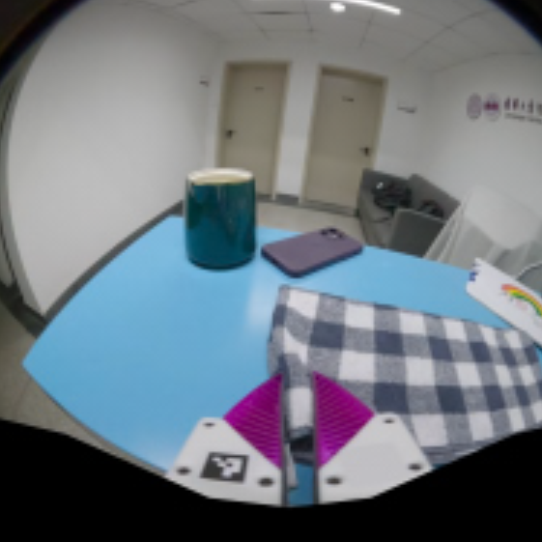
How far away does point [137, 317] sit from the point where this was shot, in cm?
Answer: 24.2 cm.
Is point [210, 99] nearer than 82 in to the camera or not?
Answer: No.
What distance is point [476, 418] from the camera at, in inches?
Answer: 5.3 in.
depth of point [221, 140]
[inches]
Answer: 131.9 in.
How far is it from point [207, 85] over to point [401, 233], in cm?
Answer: 314.2 cm.
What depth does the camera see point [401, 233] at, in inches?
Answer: 61.3 in.
